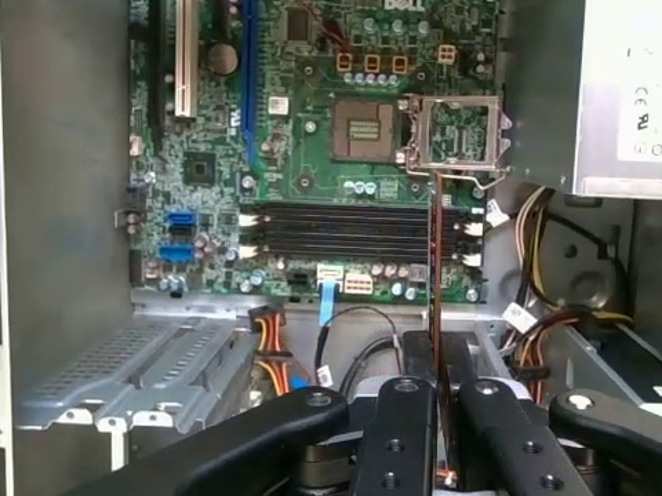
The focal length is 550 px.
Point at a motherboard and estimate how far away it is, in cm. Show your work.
Location: (304, 91)
Opposite edges: (131, 110), (500, 123)
Size in pixels = sqrt((500 - 131)^2 + (123 - 110)^2) = 369 px
True size: about 24.6 cm
Depth = focal length * true size / size in pixels = 550 * 24.6 / 369 = 36.7 cm
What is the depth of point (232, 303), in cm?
38.7
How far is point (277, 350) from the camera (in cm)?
33.3
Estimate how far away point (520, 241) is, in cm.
38.2
